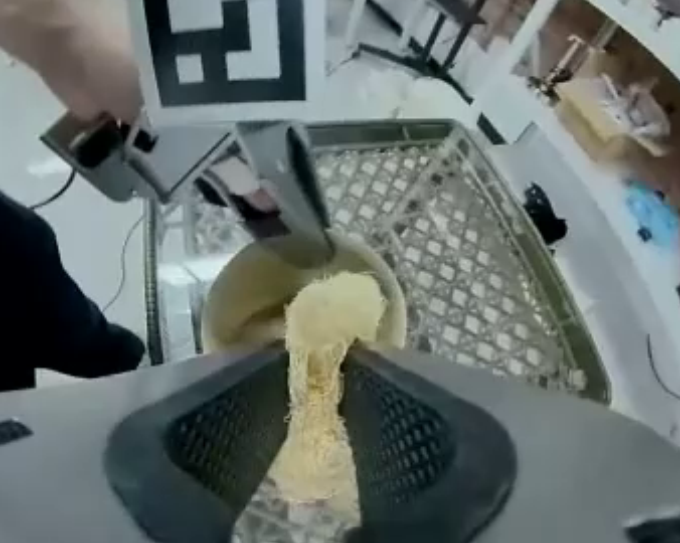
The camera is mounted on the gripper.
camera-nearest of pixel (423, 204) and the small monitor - No small monitor visible.
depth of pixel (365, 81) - 144.2 centimeters.
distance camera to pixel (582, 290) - 106.0 centimeters.
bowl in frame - Yes.
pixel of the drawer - Not in frame.
